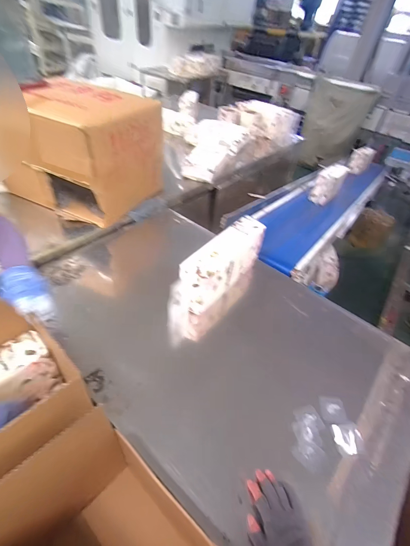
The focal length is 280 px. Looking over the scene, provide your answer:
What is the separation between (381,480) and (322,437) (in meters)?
0.126

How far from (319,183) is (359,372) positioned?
42.62 inches

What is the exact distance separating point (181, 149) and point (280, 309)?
134.6 cm

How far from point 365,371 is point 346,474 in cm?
26.6

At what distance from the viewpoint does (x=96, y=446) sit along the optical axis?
1.646ft

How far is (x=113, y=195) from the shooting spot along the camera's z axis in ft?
3.346

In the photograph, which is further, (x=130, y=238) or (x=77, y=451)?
(x=130, y=238)

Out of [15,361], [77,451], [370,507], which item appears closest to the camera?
[77,451]

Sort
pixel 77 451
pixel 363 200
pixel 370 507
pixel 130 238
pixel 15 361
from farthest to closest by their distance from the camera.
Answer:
pixel 363 200 > pixel 130 238 > pixel 15 361 > pixel 370 507 > pixel 77 451

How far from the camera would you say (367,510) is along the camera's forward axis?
1.782ft

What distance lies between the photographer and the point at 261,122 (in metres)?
1.882

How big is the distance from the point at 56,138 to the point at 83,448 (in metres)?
0.846

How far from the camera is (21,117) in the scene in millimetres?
822

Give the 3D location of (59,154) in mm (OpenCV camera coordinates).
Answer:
(-465, -377, 885)

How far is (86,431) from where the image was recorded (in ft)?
1.481

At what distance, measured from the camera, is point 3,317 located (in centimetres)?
72.6

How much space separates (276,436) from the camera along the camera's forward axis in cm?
64.3

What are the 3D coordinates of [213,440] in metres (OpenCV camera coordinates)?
(0.019, 0.381, 0.632)

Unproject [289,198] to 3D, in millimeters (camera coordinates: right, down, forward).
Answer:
(491, -433, 1604)

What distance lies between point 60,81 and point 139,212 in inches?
21.66

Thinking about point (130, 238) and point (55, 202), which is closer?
point (55, 202)

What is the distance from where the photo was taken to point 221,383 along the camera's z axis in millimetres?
783
